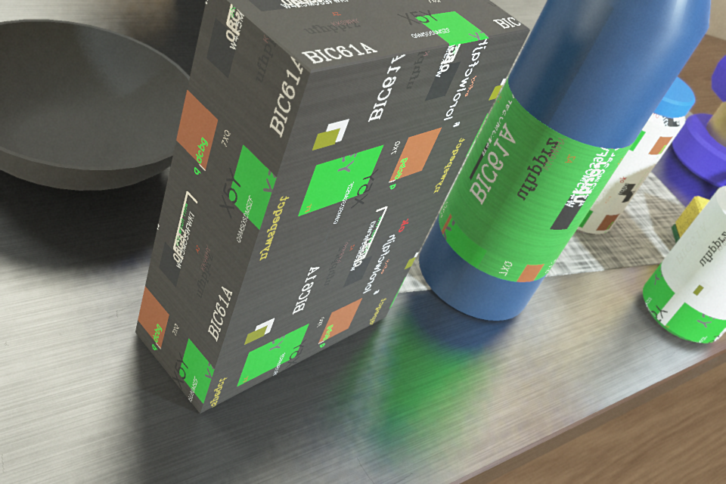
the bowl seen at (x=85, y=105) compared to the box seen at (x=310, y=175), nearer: The box.
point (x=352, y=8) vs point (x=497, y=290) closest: Point (x=352, y=8).
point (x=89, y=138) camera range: 57.2 centimetres.
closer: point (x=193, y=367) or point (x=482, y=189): Point (x=193, y=367).
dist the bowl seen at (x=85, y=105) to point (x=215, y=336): 27.7 centimetres.
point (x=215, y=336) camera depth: 40.3 centimetres.
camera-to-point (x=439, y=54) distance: 35.9 centimetres.
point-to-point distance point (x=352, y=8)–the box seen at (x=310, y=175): 7.6 centimetres.
